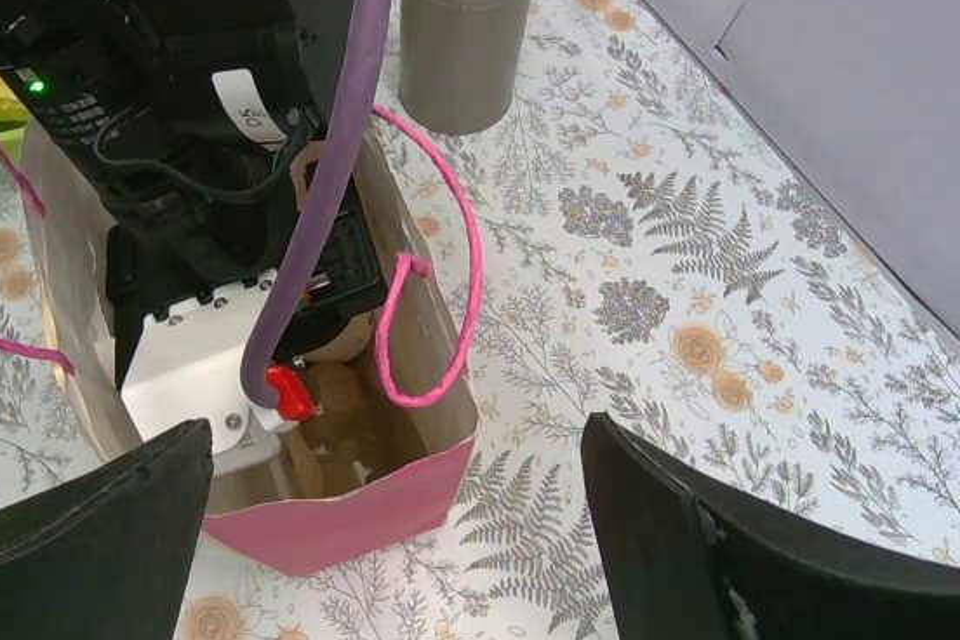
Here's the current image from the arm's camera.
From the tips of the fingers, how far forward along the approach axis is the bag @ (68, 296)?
About 11.3 cm

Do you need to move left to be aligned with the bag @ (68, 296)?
Yep

